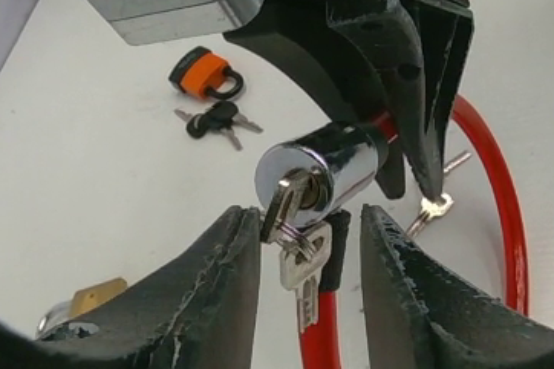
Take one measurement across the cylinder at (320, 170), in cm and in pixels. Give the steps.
True span ≈ 2.4 cm
Opposite edges: (306, 135), (336, 209)
Span in pixels = sqrt((336 - 306)^2 + (209 - 135)^2) = 80 px
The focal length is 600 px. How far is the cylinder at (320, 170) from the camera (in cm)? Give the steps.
Distance from the camera = focal length * true span / span in pixels = 600 * 2.4 / 80 = 18.0 cm
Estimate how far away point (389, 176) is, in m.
0.26
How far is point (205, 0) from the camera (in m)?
0.13
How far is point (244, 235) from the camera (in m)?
0.12
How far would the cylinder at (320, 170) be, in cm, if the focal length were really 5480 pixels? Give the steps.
Distance from the camera = focal length * true span / span in pixels = 5480 * 2.4 / 80 = 164.4 cm
